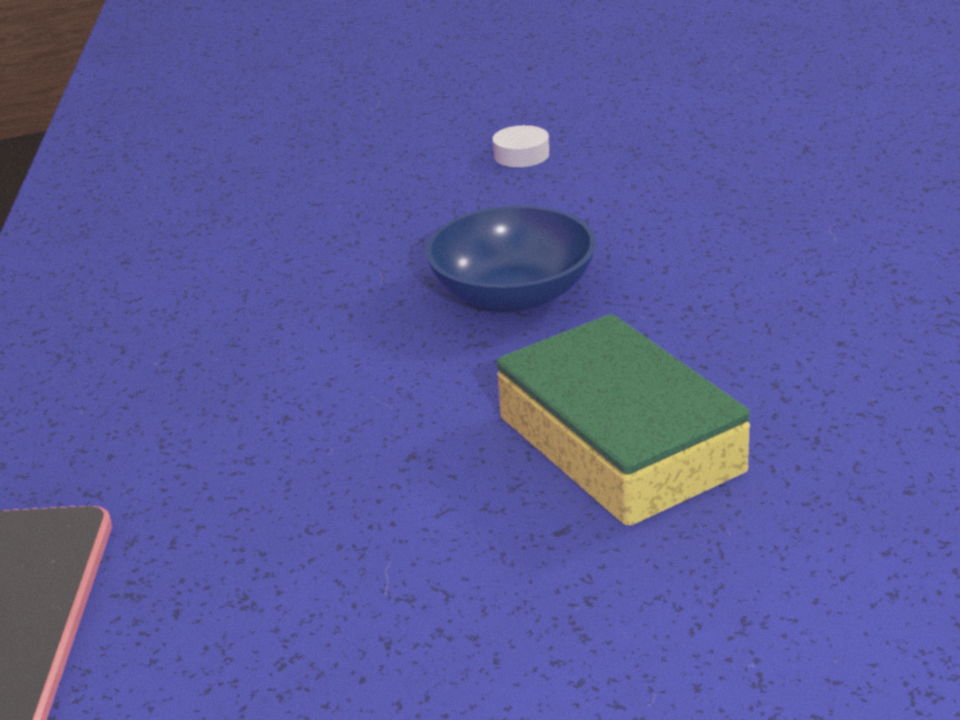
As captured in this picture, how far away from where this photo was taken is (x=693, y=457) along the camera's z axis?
2.014 feet

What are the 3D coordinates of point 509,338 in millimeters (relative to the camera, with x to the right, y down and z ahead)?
(15, -11, 746)

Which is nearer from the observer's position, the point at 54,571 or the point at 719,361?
the point at 54,571

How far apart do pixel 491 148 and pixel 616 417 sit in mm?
359

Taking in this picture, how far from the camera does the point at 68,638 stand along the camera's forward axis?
0.57 meters

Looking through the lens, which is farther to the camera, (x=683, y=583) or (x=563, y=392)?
(x=563, y=392)

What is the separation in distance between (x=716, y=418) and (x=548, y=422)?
0.243 feet

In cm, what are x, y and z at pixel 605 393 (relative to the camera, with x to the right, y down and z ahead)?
(5.5, 1.5, 63.9)

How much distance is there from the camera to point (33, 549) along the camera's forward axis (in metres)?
0.62

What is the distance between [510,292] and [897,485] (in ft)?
0.71

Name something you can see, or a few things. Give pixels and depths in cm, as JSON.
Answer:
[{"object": "bowl", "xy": [511, 255], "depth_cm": 80.6}]

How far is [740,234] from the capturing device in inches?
32.32

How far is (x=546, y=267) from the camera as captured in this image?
0.80m

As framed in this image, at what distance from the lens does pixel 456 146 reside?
94.7cm

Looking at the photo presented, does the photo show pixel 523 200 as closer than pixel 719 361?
No

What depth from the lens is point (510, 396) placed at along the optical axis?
66.8 centimetres

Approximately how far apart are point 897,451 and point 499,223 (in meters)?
0.27

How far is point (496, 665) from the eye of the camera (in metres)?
0.55
